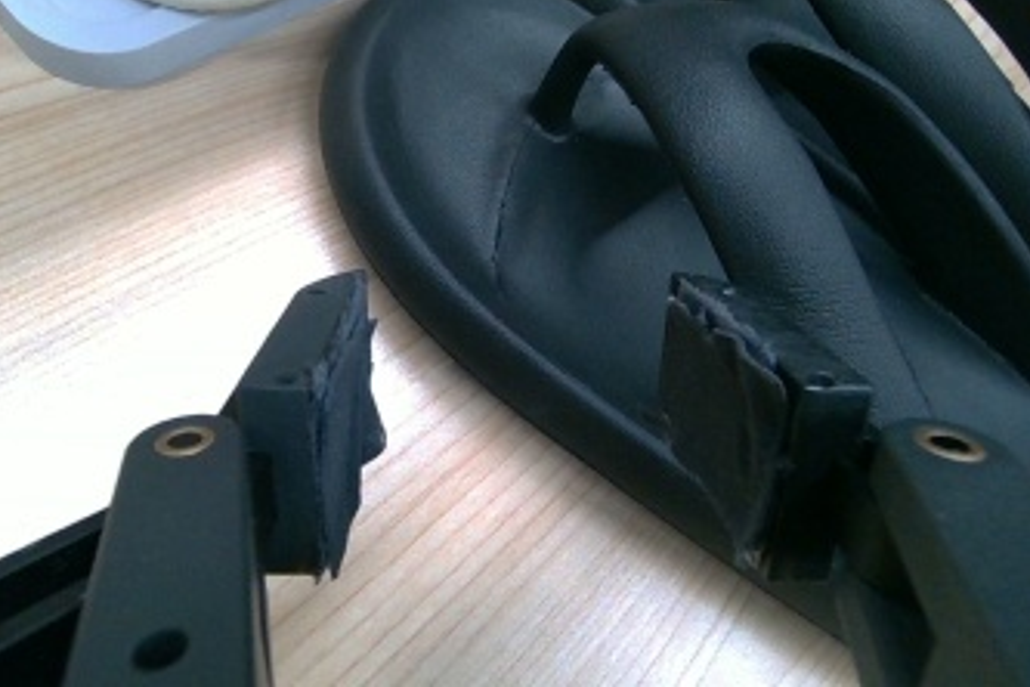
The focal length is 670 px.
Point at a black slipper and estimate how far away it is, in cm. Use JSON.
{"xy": [527, 221], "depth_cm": 16.8}
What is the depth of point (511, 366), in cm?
15.1
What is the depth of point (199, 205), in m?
0.161
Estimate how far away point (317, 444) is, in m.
0.076
